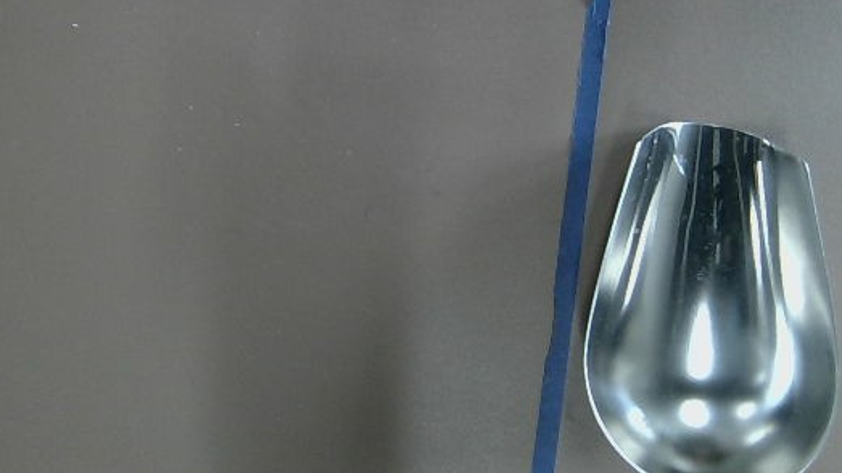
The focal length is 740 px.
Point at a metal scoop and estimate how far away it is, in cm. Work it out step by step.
Location: (712, 374)
Edges: (590, 324), (833, 324)
Size in pixels = 833 - 590 = 243 px
Actual size ≈ 9.8 cm
Depth = focal length * actual size / size in pixels = 740 * 9.8 / 243 = 29.8 cm
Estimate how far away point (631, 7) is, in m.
0.328
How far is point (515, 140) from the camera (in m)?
0.333
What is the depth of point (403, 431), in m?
0.339
